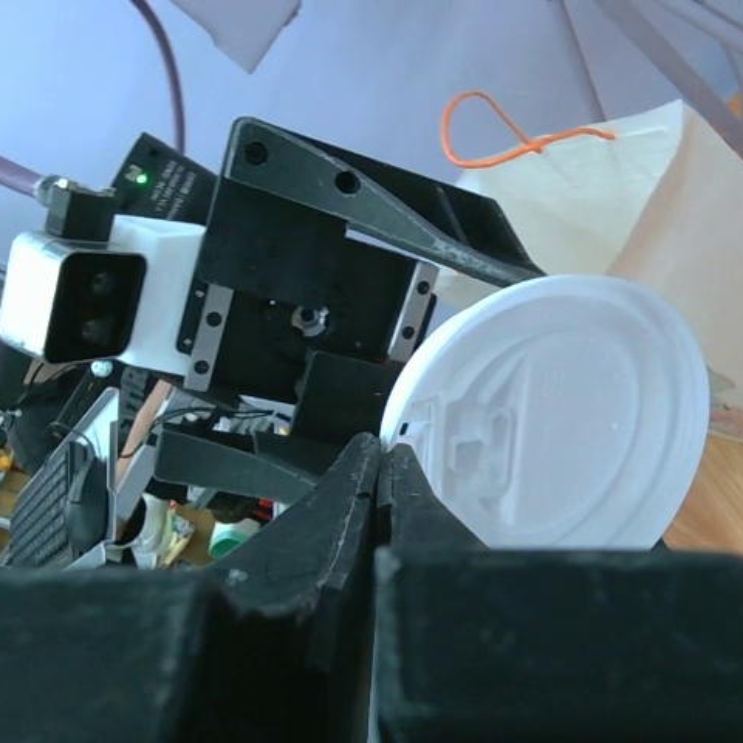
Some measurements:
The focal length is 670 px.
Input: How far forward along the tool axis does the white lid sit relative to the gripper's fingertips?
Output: about 17 mm
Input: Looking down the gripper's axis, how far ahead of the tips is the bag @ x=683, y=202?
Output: about 217 mm
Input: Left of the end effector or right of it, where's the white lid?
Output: right
